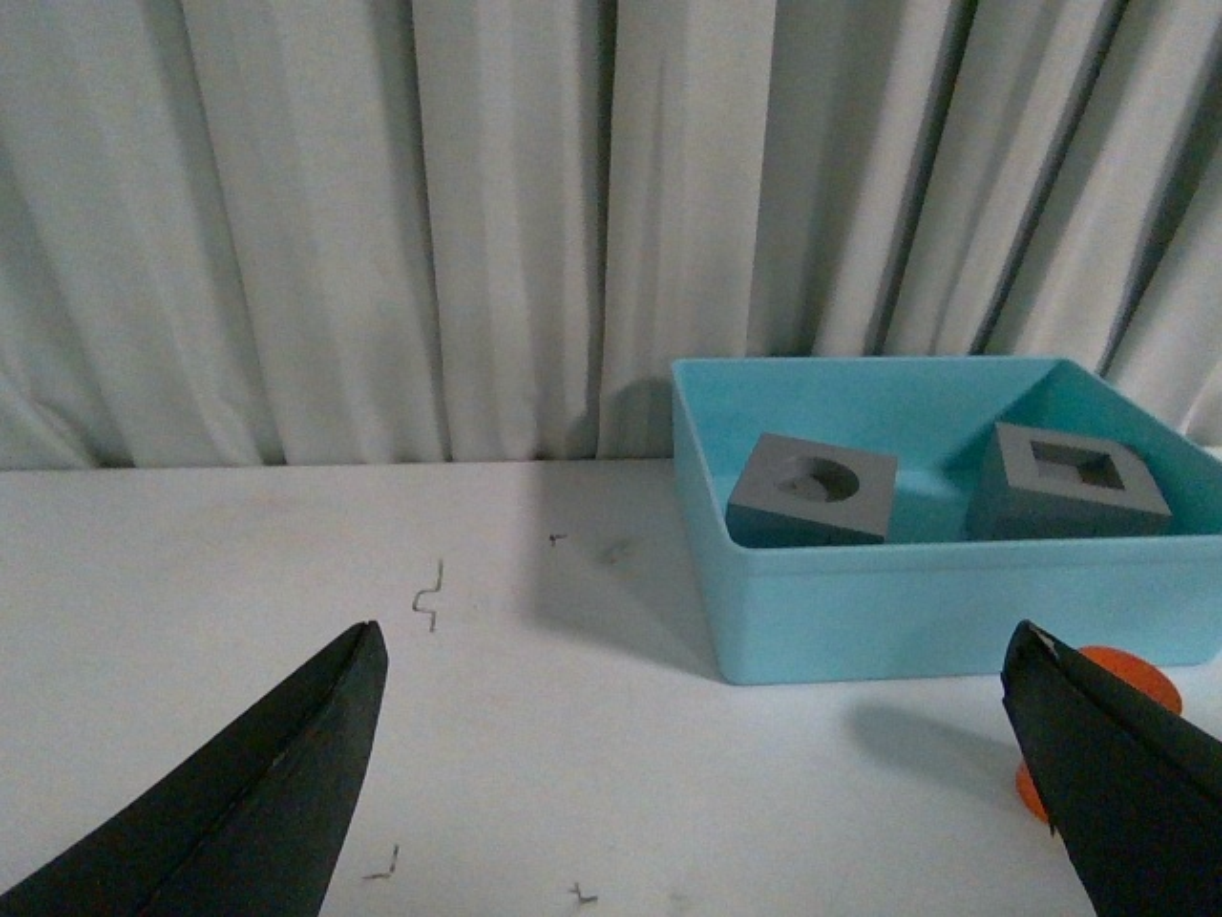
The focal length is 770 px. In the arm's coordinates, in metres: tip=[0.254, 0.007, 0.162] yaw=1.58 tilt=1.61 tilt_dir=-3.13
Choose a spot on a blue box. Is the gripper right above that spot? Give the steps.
Blue box: pixel (917, 612)
Where the gripper would land: below the picture
Offset right in the picture: about 0.158 m
Offset up in the picture: about 0.240 m
Picture right, in the arm's axes = (cos(yaw), sin(yaw)) = (cos(1.58), sin(1.58)) = (-0.009, 1.000)
Picture up, in the arm's axes = (-sin(yaw), cos(yaw)) = (-1.000, -0.009)
Move = offset right * picture right + offset up * picture up = 0.158 * (-0.009, 1.000) + 0.240 * (-1.000, -0.009) = (-0.241, 0.156) m
New position = tip + move = (0.254, 0.007) + (-0.241, 0.156) = (0.013, 0.163) m
Distance to move = sqrt((-0.241)^2 + 0.156^2) = 0.287 m
Lined up (within 0.02 m)? 0.287 >= 0.02, so no
